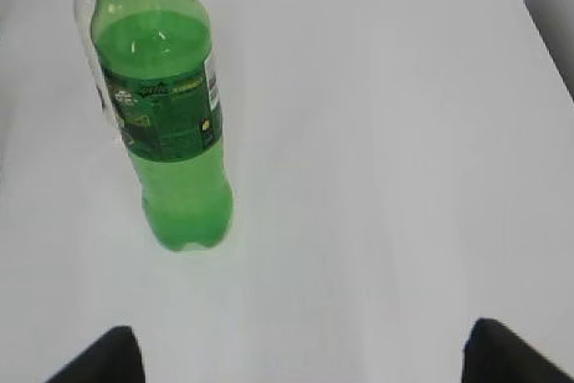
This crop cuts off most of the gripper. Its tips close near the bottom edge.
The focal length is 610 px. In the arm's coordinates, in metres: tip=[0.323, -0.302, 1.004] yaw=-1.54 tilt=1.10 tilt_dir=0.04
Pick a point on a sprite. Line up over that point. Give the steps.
Sprite: pixel (164, 118)
Where the gripper would land: below the image
Gap right in the image ≈ -0.069 m
Gap up in the image ≈ 0.183 m
Image right, in the arm's axes = (cos(yaw), sin(yaw)) = (cos(-1.54), sin(-1.54)) = (0.031, -1.000)
Image up, in the arm's axes = (-sin(yaw), cos(yaw)) = (1.000, 0.031)
Move = gap right × image right + gap up × image up = -0.069 × (0.031, -1.000) + 0.183 × (1.000, 0.031) = (0.181, 0.075) m
New position = tip + move = (0.323, -0.302) + (0.181, 0.075) = (0.504, -0.227) m
Distance to move = √(0.181² + 0.075²) = 0.196 m
Lined up before the move (within 0.02 m)? 0.196 ≥ 0.02, so no
